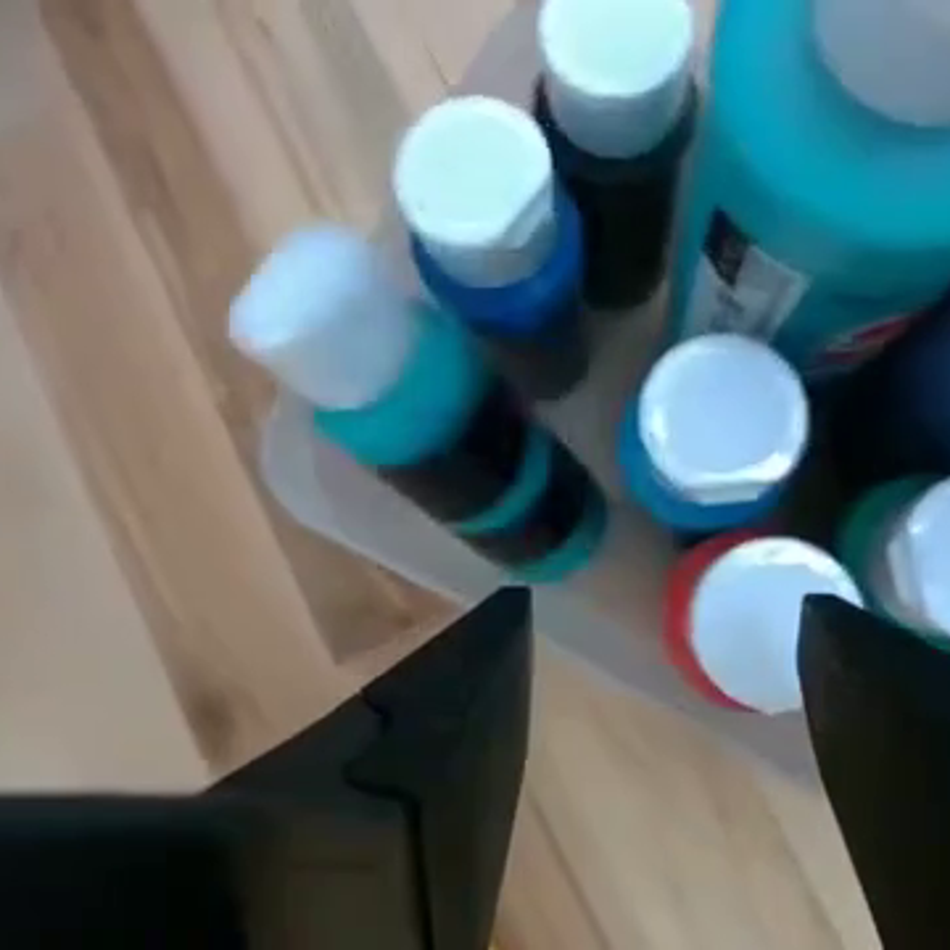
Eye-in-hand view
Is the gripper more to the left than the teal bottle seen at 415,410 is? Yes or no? no
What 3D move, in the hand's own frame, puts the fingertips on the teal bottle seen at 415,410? left: 1.4 inches, up: 0.8 inches, forward: 1.1 inches
